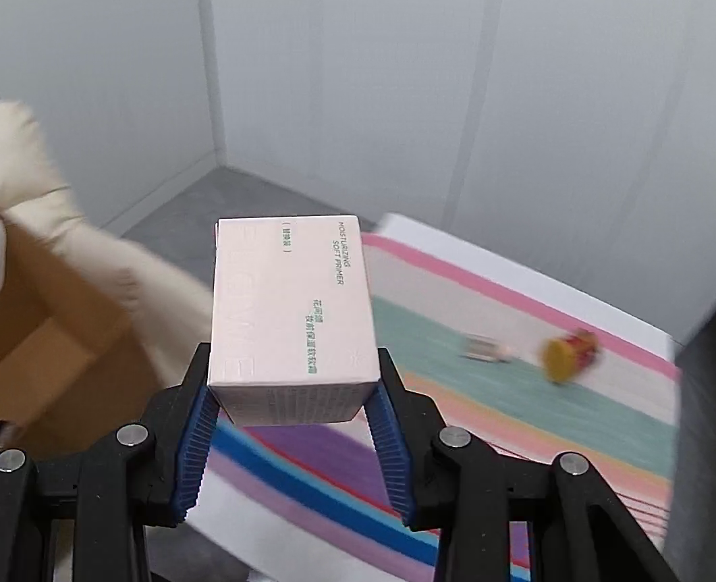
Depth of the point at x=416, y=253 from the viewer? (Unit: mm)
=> Looks like 623 mm.
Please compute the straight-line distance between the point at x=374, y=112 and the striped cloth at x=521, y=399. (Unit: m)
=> Best guess: 0.881 m.
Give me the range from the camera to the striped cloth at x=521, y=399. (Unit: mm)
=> Around 476 mm.
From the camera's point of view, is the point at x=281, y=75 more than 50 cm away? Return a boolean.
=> True
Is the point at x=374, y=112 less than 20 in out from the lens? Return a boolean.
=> False
